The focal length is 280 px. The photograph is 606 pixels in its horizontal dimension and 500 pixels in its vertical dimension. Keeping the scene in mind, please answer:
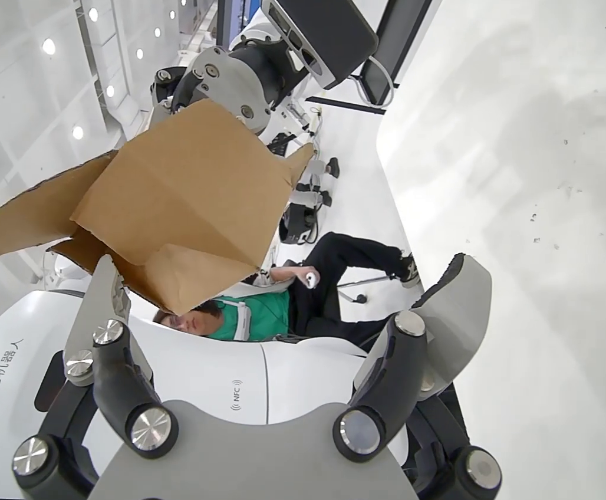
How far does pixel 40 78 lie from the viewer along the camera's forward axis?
8.854 ft

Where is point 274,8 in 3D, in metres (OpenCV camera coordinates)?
(-0.015, -0.131, 0.141)

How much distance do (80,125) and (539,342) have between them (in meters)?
4.941

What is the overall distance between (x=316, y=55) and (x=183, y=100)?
0.098m

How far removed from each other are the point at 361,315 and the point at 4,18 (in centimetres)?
424.7

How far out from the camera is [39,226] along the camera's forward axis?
10.3cm

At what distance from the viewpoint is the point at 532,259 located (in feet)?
0.853

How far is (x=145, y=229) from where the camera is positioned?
0.393 ft

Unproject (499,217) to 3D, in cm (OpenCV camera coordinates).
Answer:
(19.7, -3.2, 29.6)

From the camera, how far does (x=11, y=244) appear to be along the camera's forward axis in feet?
0.316

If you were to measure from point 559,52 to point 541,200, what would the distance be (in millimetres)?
129

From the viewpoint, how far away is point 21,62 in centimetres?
242.3

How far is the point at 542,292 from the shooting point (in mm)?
249

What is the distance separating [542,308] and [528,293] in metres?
0.017

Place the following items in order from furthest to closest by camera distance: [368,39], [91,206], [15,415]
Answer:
[15,415] → [368,39] → [91,206]

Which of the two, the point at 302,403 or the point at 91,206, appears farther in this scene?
the point at 302,403

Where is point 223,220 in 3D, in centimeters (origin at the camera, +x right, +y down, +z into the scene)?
(-3.9, -1.4, 13.1)

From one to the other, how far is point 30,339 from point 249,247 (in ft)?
1.172

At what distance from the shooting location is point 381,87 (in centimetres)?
111.3

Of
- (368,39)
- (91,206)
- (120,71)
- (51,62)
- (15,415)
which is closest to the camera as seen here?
(91,206)

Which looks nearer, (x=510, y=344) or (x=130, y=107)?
(x=510, y=344)

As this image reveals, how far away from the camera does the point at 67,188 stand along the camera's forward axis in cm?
10.5
